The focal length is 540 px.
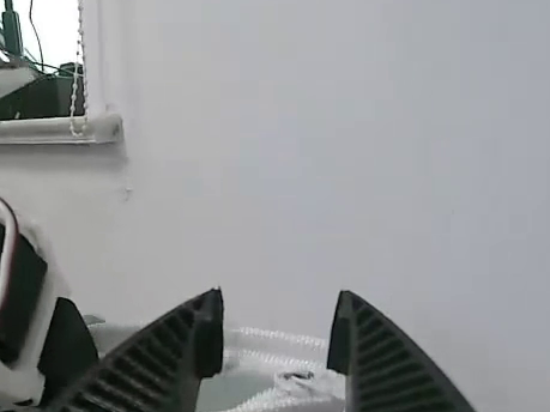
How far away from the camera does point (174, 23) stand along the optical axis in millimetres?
561

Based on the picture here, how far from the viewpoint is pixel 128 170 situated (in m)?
0.64

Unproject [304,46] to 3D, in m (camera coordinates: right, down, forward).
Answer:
(0.027, -0.143, 0.480)

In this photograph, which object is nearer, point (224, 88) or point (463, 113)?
point (463, 113)

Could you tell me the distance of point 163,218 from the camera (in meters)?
0.62

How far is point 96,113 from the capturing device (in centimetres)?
64.3

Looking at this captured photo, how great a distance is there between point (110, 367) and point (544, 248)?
1.205 feet

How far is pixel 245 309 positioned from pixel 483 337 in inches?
9.45

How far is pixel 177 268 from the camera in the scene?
2.031ft

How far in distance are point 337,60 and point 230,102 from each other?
124 mm

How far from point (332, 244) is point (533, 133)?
7.53 inches

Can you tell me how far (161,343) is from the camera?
106 millimetres

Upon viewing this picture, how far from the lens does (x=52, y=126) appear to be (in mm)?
670

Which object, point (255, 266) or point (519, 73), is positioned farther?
point (255, 266)

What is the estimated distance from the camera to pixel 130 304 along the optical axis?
2.222ft

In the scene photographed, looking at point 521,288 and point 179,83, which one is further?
point 179,83

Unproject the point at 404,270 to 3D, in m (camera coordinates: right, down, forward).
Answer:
(0.109, 0.054, 0.455)

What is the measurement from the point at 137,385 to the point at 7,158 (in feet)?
2.55

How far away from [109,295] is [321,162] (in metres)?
0.36

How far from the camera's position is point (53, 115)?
2.335 feet

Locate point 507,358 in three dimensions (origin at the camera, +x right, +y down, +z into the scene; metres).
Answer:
(0.174, 0.115, 0.411)
